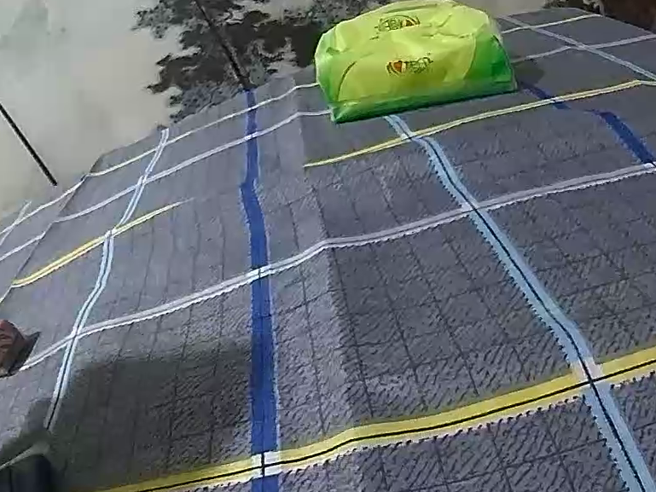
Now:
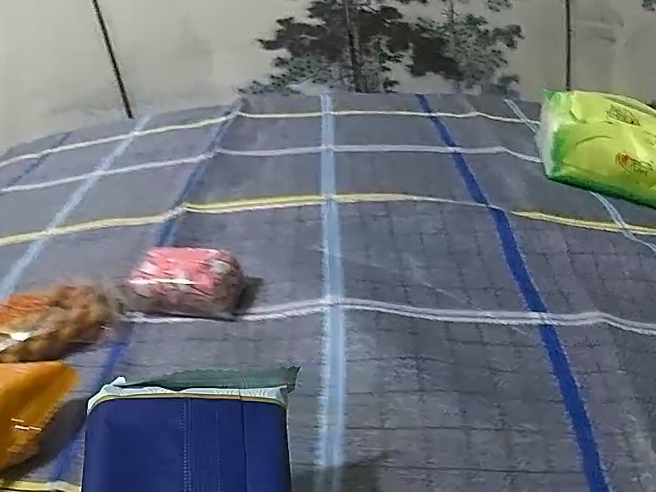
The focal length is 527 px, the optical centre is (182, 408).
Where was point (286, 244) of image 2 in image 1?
[71, 291]
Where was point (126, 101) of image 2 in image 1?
[55, 183]
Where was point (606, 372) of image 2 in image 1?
[318, 301]
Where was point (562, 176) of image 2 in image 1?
[346, 114]
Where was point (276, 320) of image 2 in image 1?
[37, 364]
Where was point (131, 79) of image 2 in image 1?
[52, 162]
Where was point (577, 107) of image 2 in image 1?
[340, 39]
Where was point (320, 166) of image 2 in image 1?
[128, 204]
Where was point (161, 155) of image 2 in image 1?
[23, 239]
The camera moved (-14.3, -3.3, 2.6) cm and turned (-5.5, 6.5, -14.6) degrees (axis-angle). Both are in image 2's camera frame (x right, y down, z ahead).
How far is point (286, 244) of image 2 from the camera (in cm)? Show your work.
Same point in image 1: (71, 291)
Lens distortion: too large to triangulate
Estimated depth ≈ 28.6 cm
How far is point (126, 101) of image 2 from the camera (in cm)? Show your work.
Same point in image 1: (55, 183)
Lens distortion: too large to triangulate
Estimated depth ≈ 101.1 cm
